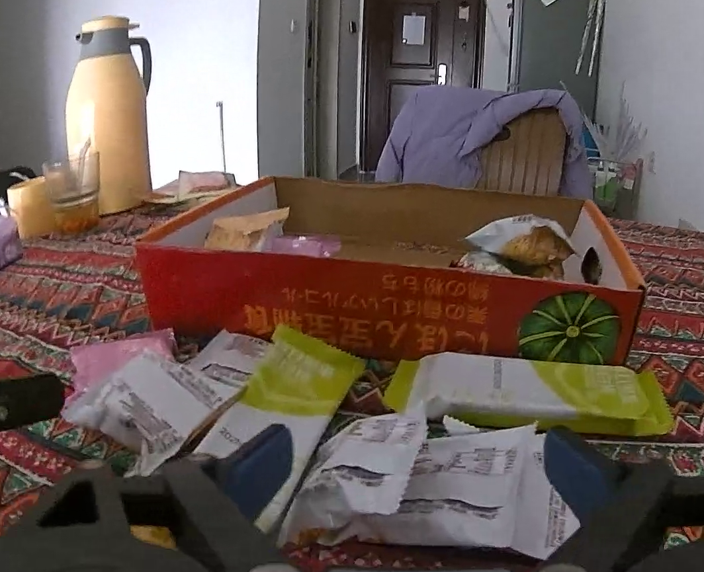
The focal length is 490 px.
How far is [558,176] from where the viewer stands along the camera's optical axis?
1.132m

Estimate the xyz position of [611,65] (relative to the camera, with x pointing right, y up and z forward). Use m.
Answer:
(1.395, 1.271, 2.274)

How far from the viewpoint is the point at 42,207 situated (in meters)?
0.612

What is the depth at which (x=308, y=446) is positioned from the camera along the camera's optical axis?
20.7cm

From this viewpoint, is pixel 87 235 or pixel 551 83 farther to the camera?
pixel 551 83

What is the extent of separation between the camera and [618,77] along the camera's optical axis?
84.47 inches

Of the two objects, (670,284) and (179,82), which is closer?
(670,284)

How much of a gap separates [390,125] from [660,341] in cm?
468.3

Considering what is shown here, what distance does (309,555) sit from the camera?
0.175 meters

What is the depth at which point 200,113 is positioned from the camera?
9.256 ft

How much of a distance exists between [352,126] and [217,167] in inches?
79.15

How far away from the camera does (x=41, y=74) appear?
297.3 cm

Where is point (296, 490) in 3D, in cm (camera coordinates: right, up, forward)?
(-2.4, -8.0, 18.2)

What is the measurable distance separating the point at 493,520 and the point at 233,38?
9.843ft

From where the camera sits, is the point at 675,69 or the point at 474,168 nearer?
the point at 474,168

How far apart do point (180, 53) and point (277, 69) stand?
2.116 feet

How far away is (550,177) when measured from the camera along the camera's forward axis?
113.8 centimetres

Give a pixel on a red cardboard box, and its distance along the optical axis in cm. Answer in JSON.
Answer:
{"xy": [353, 302], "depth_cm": 28.8}

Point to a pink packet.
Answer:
(118, 358)
